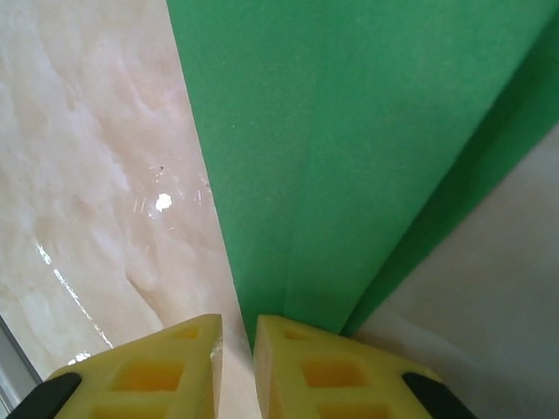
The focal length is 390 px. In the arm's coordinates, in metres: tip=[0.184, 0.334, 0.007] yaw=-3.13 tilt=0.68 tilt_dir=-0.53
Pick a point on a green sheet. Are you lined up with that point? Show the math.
Green sheet: pixel (346, 66)
Spot straight below the gripper: (245, 332)
Gap right in the picture ≈ 0.024 m
Gap up in the picture ≈ 0.060 m
Picture right, in the arm's axes = (cos(yaw), sin(yaw)) = (cos(-3.13), sin(-3.13)) = (-1.000, -0.012)
Picture up, in the arm's axes = (-sin(yaw), cos(yaw)) = (0.012, -1.000)
Move = gap right * picture right + gap up * picture up = 0.024 * (-1.000, -0.012) + 0.060 * (0.012, -1.000) = (-0.023, -0.060) m
Goal = tip + move = (0.184, 0.334) + (-0.023, -0.060) = (0.161, 0.274) m
Distance to move = sqrt((-0.023)^2 + (-0.060)^2) = 0.064 m
Lined up (within 0.02 m)? 0.064 >= 0.02, so no
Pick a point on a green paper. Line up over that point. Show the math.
Green paper: pixel (524, 113)
Spot straight below the gripper: (245, 332)
Gap right in the picture ≈ 0.052 m
Gap up in the picture ≈ 0.050 m
Picture right, in the arm's axes = (cos(yaw), sin(yaw)) = (cos(-3.13), sin(-3.13)) = (-1.000, -0.012)
Picture up, in the arm's axes = (-sin(yaw), cos(yaw)) = (0.012, -1.000)
Move = gap right * picture right + gap up * picture up = 0.052 * (-1.000, -0.012) + 0.050 * (0.012, -1.000) = (-0.051, -0.051) m
Goal = tip + move = (0.184, 0.334) + (-0.051, -0.051) = (0.133, 0.283) m
Distance to move = sqrt((-0.051)^2 + (-0.051)^2) = 0.072 m
Already lined up (within 0.02 m)? 0.072 >= 0.02, so no
